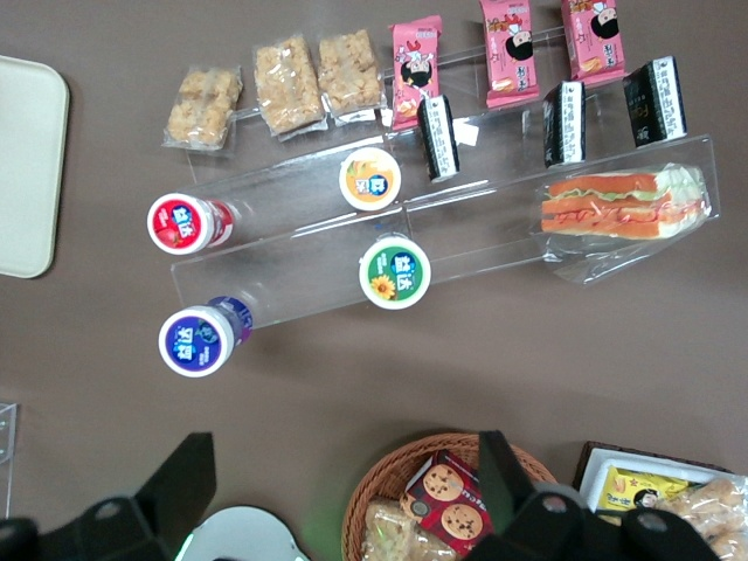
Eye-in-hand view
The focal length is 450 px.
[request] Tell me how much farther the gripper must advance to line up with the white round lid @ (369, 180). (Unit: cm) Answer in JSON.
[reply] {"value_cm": 25.8}
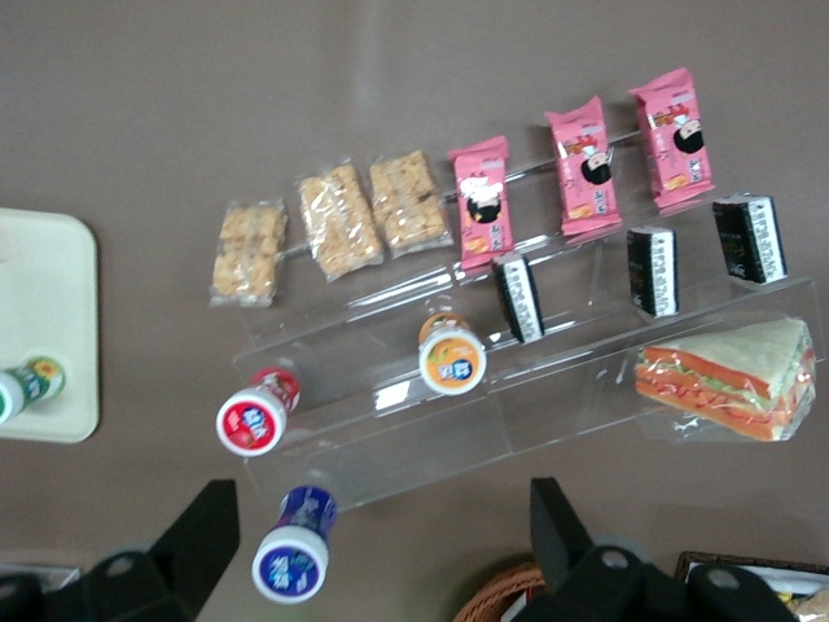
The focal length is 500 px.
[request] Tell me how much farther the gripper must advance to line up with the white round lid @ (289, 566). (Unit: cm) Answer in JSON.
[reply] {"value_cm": 19.7}
